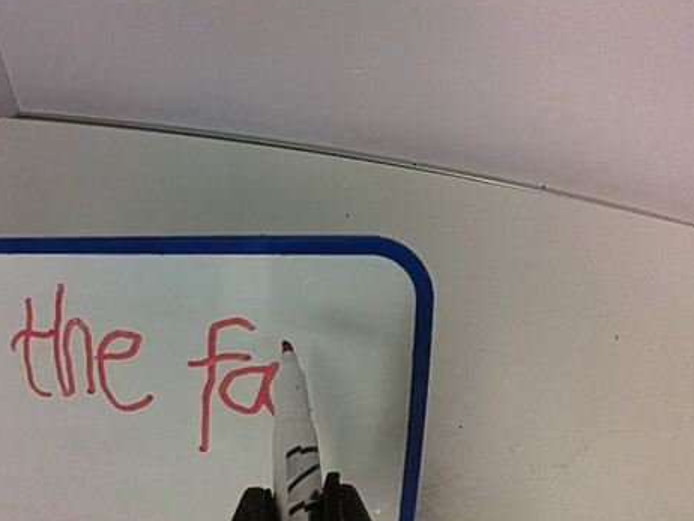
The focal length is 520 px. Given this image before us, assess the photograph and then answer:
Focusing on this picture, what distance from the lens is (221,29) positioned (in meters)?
0.56

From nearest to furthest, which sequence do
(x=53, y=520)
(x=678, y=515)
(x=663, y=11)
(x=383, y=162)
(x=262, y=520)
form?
(x=262, y=520)
(x=53, y=520)
(x=678, y=515)
(x=663, y=11)
(x=383, y=162)

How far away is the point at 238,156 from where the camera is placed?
58.5 cm

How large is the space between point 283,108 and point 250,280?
1.603ft

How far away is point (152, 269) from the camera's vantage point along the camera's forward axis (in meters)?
0.17

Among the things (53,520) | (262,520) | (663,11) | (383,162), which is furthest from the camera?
(383,162)

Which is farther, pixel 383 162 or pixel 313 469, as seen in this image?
pixel 383 162

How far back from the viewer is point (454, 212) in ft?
1.66

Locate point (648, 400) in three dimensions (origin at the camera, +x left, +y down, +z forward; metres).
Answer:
(-0.231, 0.106, 0.342)

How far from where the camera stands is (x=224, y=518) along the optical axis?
19.1 centimetres

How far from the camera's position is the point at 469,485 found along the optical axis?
0.994 feet

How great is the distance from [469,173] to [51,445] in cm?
52.2

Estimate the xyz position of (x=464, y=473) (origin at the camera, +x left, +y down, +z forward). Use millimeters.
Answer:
(-78, 136, 309)

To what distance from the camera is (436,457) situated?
0.32 m

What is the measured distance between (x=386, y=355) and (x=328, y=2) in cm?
45.3

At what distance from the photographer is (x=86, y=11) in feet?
1.95

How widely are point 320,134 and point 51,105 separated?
485mm

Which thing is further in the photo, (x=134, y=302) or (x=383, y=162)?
(x=383, y=162)

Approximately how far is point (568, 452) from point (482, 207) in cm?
26.7

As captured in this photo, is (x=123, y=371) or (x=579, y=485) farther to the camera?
(x=579, y=485)

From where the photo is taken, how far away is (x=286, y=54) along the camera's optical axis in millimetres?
563

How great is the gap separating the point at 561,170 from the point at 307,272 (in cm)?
47.2

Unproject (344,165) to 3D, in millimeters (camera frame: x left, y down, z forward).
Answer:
(2, -104, 567)
